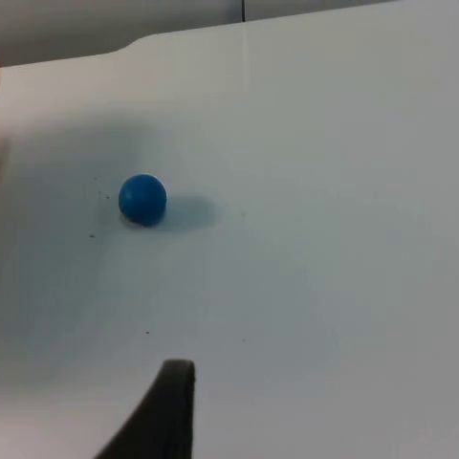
<question>How wide does the blue ball measure (cm)?</question>
<answer>3.9 centimeters wide.</answer>
